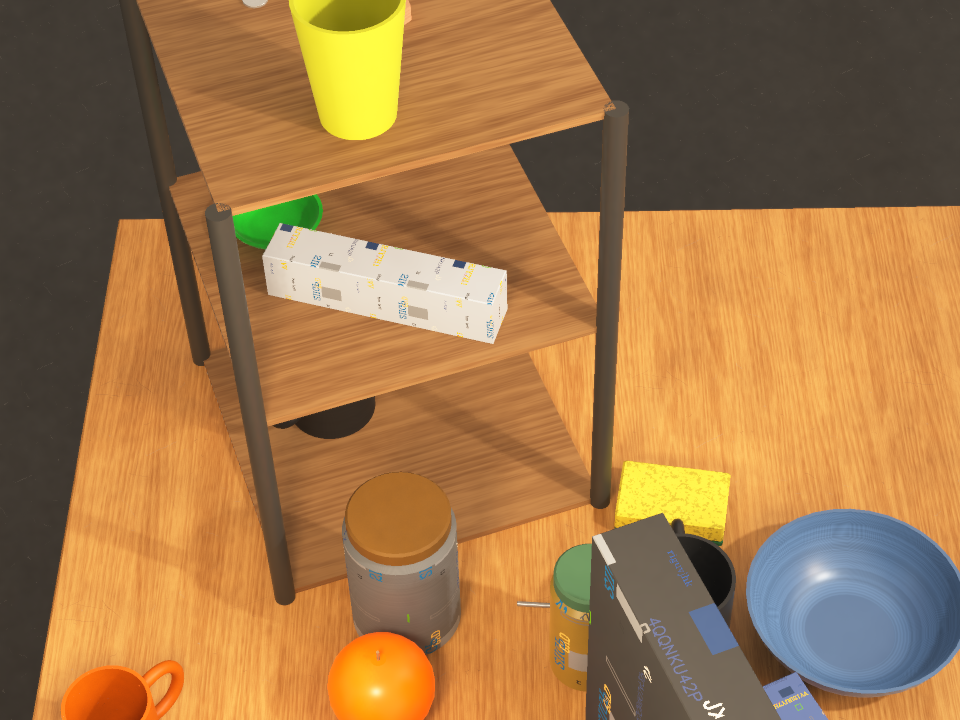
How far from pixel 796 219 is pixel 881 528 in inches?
15.95

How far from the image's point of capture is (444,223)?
1565 millimetres

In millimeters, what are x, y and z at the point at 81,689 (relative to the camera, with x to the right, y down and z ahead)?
(-303, 251, 1466)

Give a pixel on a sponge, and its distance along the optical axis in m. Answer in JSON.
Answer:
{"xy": [674, 497], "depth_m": 1.627}

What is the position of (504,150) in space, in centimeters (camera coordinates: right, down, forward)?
(2.1, -17.6, 162.0)

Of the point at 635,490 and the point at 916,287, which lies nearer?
the point at 635,490

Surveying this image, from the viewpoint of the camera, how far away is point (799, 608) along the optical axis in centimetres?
157.7

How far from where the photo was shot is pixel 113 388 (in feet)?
5.761

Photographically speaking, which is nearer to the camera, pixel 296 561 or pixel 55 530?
pixel 296 561

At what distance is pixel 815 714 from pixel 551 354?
46.9cm

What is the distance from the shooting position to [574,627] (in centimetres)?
146.5

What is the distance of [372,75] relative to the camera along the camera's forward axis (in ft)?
4.134

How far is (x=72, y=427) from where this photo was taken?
2.544m

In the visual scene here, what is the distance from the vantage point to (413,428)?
1.709 m

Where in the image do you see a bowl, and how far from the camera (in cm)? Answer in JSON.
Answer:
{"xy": [855, 602], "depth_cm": 158.1}

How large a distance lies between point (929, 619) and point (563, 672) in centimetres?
30.0

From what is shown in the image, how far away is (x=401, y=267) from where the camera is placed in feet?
4.825

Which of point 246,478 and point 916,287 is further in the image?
point 916,287

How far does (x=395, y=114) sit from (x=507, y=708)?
19.62 inches
